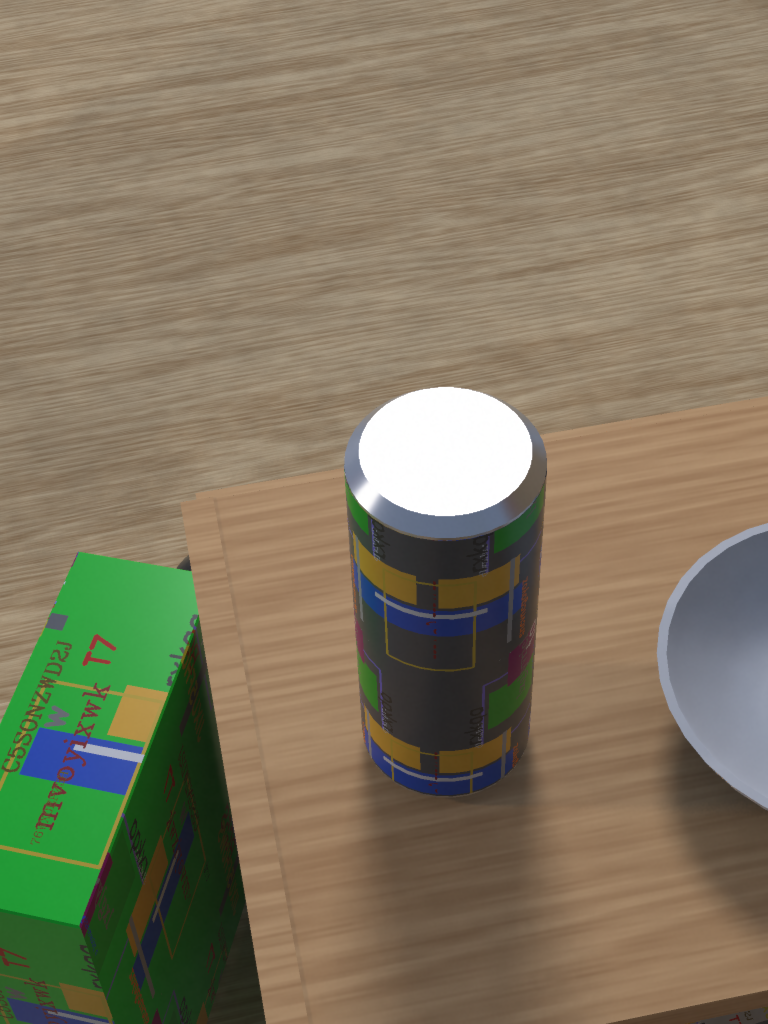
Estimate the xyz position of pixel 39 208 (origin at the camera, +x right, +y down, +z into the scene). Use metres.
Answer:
(-0.431, -0.379, 2.133)

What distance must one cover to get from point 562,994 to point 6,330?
5.317 feet

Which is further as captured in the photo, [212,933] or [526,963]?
[212,933]

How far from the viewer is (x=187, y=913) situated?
72.4cm

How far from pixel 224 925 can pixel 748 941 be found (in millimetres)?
357

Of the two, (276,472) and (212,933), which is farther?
(276,472)

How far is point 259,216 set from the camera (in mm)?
2111

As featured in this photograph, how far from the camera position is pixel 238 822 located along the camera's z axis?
52.6cm

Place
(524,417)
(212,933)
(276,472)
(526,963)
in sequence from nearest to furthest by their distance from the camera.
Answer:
1. (524,417)
2. (526,963)
3. (212,933)
4. (276,472)

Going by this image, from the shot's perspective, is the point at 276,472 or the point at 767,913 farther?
the point at 276,472

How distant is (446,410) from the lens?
45.2 centimetres

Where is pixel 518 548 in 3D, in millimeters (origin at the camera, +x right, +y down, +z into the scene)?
(35, 9, 444)

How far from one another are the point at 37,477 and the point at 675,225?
82.7cm

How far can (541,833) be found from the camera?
0.521 m

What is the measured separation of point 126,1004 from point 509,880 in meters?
0.213

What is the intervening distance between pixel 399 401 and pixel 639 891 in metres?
0.168

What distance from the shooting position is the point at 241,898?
2.698ft

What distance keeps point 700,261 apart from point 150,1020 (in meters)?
1.509

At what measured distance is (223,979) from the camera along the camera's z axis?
2.649 feet

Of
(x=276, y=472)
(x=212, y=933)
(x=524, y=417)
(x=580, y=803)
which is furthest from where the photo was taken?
(x=276, y=472)

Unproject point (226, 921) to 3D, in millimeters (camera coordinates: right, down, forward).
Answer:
(-74, 192, 799)

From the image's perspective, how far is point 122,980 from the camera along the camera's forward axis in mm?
644

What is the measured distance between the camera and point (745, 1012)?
758 mm
